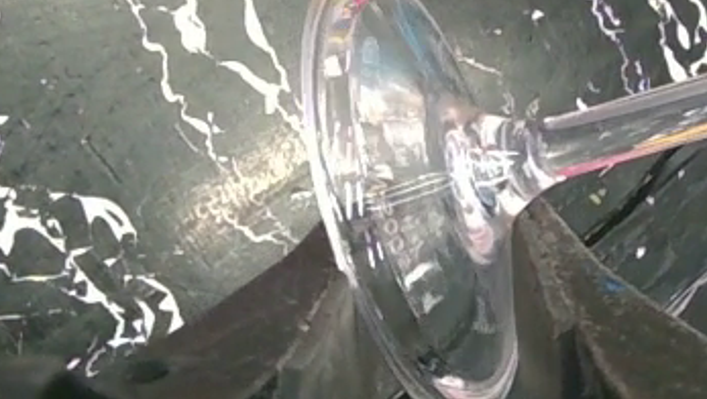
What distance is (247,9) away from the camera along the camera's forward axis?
40.4 cm

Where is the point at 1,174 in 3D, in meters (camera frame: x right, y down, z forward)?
(-0.143, -0.012, 0.382)

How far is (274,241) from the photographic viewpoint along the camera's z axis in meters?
0.425

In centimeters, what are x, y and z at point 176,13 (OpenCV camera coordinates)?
(-7.7, -8.3, 39.4)

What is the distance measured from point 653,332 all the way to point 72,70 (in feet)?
1.115

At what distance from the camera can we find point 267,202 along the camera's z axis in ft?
1.381

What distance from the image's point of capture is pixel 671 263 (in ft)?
1.663

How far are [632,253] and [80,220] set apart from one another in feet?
0.968

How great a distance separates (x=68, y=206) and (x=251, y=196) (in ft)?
0.256

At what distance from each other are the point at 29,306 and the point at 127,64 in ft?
0.359

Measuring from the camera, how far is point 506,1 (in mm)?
446

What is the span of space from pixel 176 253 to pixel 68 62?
0.096 m

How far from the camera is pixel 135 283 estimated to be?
0.407 meters

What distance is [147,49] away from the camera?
0.393 metres

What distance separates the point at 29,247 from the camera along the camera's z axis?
1.279 feet

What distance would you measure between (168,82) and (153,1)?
0.118 ft

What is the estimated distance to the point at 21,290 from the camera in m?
0.391

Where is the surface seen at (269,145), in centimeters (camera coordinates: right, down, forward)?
(-3.8, -2.6, 41.7)
